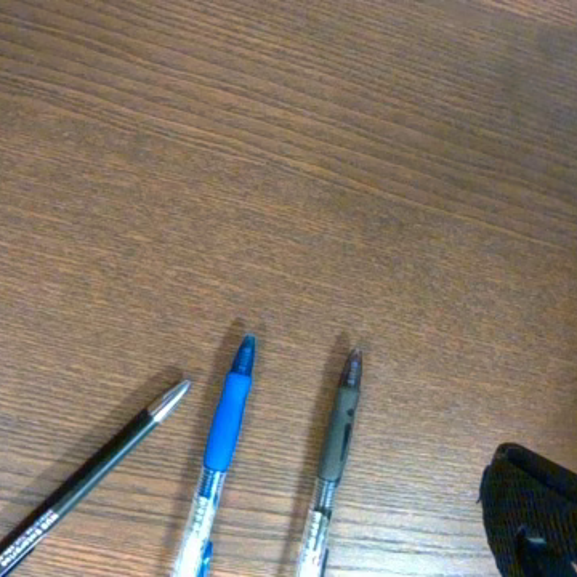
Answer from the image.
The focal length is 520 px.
### If the photo is rotated 180 degrees, on which side of the blue pen at (197, 547) does the black pen at (20, 550) appear, left or right?
Right.

### In a horizontally mirrored copy of this shot, the blue pen at (197, 547) sits on which side of the black pen at (20, 550), right or left?
Left.

